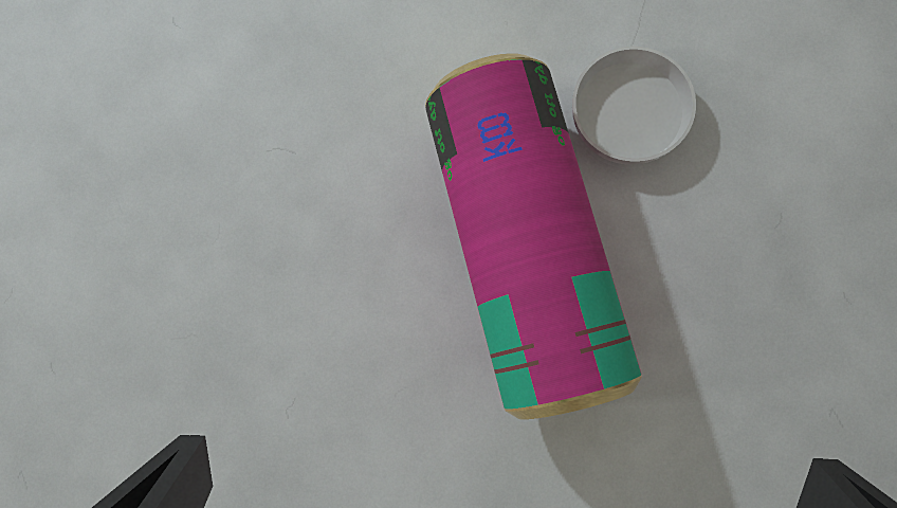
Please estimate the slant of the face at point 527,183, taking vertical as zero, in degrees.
85 deg
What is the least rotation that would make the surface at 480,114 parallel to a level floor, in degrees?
16 deg
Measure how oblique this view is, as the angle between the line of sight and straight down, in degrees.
10 deg
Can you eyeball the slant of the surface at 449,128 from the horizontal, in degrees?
48 deg
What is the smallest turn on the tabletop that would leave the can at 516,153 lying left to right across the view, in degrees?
76 deg
